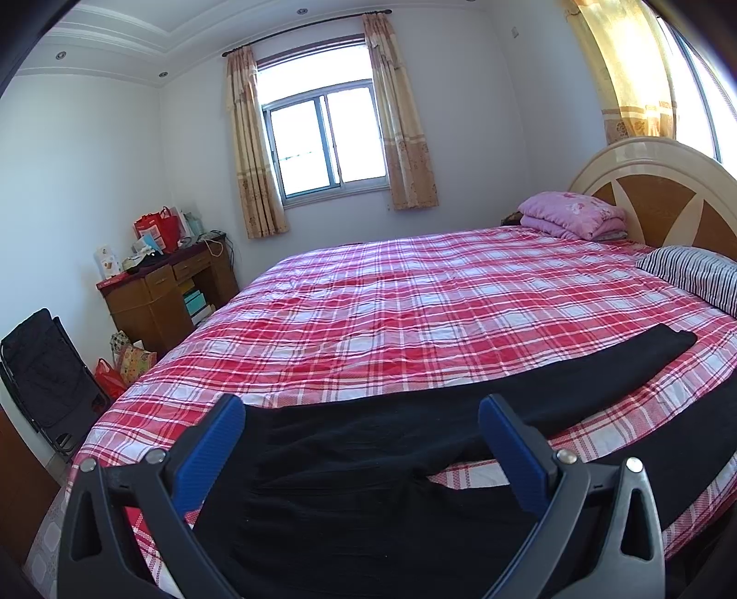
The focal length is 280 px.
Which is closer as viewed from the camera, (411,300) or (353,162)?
(411,300)

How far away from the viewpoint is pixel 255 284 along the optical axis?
3.789ft

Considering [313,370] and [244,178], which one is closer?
[313,370]

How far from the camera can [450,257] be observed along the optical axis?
1026 millimetres

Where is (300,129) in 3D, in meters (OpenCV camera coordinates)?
(-0.527, -1.645, 2.080)

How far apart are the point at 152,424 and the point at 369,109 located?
2.555 meters

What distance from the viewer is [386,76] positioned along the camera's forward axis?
65.05 inches

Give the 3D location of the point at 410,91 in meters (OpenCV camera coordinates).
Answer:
(0.407, -1.786, 1.709)

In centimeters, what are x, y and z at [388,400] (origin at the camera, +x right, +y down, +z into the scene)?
(4.2, 12.4, 39.1)

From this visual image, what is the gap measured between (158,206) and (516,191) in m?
3.310

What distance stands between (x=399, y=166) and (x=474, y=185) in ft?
2.169

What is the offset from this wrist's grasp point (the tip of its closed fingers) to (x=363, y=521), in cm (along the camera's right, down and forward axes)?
(0.4, 16.8, 9.2)

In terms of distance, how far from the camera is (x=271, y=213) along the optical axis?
224.2cm

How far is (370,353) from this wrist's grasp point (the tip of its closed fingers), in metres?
0.392

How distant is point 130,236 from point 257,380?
227.5 centimetres

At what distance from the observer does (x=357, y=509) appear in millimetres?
234

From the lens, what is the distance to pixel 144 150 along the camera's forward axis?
1.779 meters

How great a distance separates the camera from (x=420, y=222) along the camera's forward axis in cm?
224.2

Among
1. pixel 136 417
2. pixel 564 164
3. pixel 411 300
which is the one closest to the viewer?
pixel 136 417

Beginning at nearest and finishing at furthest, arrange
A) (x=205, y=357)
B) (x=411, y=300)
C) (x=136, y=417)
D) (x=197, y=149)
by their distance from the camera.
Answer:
1. (x=136, y=417)
2. (x=205, y=357)
3. (x=411, y=300)
4. (x=197, y=149)

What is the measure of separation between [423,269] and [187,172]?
8.612 ft

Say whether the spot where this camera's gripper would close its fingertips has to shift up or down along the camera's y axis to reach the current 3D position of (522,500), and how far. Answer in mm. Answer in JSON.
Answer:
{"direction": "down", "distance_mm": 27}

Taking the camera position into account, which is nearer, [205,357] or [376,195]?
[205,357]

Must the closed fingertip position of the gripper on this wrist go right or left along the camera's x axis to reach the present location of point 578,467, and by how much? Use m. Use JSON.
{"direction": "right", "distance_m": 0.066}

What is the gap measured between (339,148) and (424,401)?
236.4 centimetres

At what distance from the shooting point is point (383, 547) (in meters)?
0.196

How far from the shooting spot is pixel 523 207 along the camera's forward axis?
4.402ft
